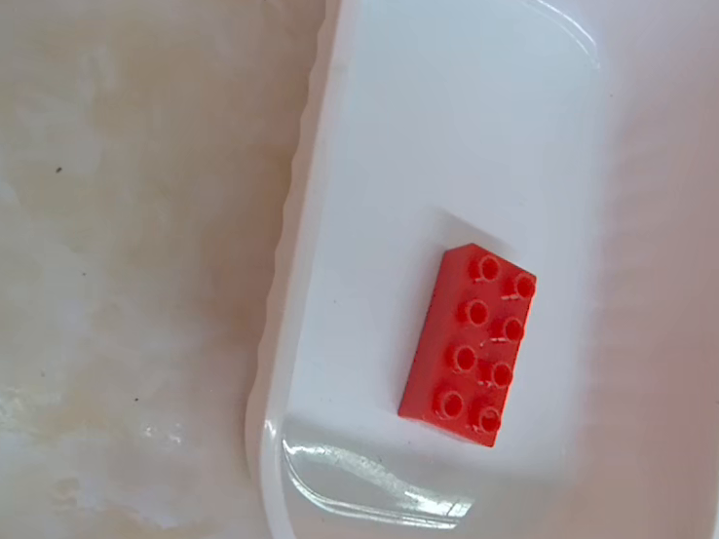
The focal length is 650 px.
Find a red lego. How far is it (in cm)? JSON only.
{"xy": [469, 333], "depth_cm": 23.9}
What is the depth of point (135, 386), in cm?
21.4
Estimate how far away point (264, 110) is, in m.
0.238
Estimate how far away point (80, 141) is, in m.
0.214
